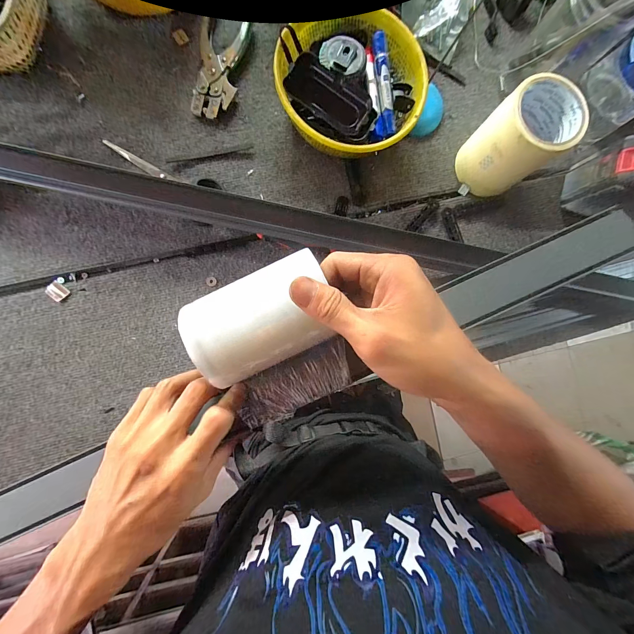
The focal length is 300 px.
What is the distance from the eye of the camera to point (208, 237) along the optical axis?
41.6cm

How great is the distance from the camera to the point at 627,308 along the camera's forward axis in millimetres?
439

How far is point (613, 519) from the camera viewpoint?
22.6 cm

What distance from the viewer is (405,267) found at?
0.185 m

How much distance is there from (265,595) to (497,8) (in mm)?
751

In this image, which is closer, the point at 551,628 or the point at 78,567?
the point at 551,628

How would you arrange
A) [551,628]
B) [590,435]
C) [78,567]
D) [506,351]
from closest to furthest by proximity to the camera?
[551,628], [78,567], [506,351], [590,435]

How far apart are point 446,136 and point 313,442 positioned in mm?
475

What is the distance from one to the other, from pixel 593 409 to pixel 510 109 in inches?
77.28

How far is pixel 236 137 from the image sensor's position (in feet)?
1.388

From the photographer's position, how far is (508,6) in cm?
44.4

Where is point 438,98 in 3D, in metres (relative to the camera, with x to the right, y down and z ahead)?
(0.175, -0.313, 0.434)

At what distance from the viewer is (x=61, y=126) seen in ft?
1.316

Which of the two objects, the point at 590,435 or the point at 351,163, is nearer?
the point at 351,163

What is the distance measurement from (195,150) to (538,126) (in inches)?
17.81

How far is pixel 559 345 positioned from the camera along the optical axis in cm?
151.4

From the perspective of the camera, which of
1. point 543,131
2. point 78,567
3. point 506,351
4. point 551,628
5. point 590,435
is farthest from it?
point 590,435

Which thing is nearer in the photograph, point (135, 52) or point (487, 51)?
point (135, 52)

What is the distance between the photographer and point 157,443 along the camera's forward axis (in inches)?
8.22

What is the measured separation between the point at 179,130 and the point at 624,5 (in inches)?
20.67

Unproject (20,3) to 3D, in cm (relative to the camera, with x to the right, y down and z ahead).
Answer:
(-33.0, -34.8, 33.5)

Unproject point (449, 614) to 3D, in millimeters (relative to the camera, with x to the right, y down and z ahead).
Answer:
(79, 177, 179)
